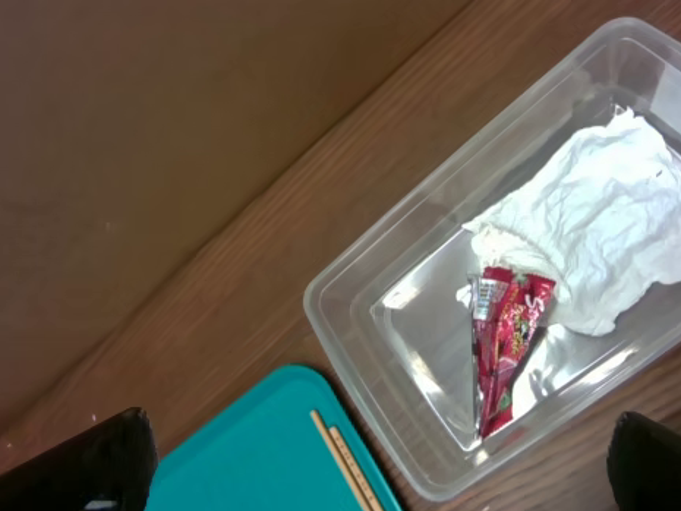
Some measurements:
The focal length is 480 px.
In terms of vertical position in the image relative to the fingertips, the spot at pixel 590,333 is further up.
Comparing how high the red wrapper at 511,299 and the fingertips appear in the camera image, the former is higher.
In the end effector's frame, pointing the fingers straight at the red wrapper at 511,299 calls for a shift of 10 centimetres right and 11 centimetres down.
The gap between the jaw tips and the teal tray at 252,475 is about 45 centimetres.
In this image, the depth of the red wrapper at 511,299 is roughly 36 centimetres.
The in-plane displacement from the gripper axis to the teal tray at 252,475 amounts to 13 centimetres left and 33 centimetres down.
